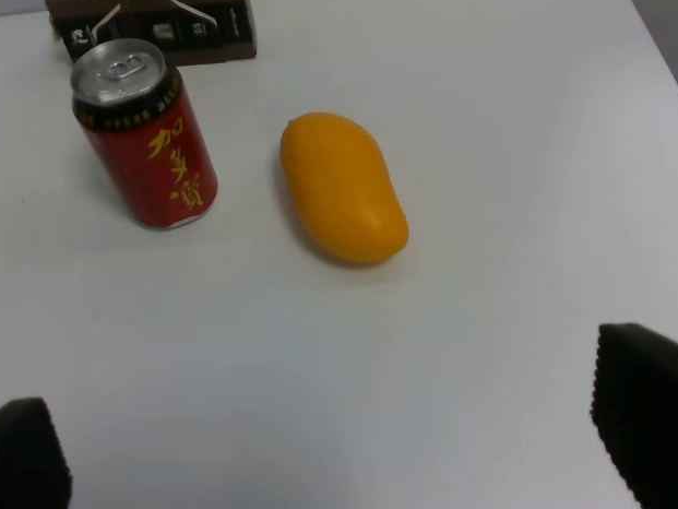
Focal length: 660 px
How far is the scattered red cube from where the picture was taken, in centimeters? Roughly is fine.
This photo doesn't show any scattered red cube.
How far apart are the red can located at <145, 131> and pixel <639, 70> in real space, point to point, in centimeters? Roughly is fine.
39 centimetres
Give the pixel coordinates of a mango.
<344, 187>
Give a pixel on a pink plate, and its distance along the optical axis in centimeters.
I can't see the pink plate here.
